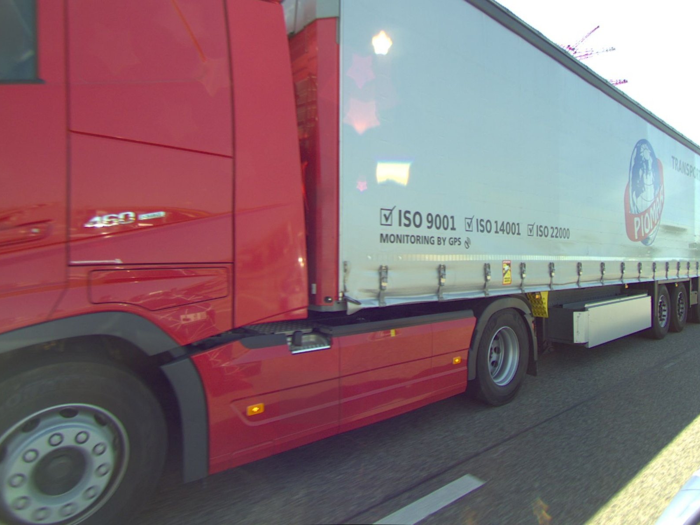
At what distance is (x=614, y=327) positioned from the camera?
6.44 metres

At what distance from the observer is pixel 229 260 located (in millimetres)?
2549

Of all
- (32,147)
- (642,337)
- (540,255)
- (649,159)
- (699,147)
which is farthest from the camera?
(699,147)

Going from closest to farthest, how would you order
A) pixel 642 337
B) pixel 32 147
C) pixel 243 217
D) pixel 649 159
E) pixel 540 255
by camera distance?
pixel 32 147 < pixel 243 217 < pixel 540 255 < pixel 649 159 < pixel 642 337

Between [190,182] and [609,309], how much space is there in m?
6.17

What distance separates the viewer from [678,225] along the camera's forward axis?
841 centimetres

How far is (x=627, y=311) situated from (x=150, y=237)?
6.86 meters

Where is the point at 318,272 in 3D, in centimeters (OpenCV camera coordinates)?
(-22, 7, 299)

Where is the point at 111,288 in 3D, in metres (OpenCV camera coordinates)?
(-1.18, 0.12, 2.18)

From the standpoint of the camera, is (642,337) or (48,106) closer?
(48,106)

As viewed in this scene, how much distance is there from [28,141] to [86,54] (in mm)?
443

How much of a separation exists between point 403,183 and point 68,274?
7.56 ft

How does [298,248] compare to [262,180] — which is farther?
[298,248]

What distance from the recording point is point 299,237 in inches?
115

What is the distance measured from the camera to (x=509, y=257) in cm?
441

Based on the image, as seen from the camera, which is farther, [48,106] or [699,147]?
[699,147]

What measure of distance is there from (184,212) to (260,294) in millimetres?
636

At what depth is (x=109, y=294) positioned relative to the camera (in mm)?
2185

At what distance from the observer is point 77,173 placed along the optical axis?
2095 millimetres

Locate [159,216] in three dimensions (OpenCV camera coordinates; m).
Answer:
(-1.00, -0.23, 2.30)

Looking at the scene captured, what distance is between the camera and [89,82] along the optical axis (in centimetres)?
186

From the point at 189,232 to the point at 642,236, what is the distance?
23.7ft

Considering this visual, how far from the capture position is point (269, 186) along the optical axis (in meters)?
2.73
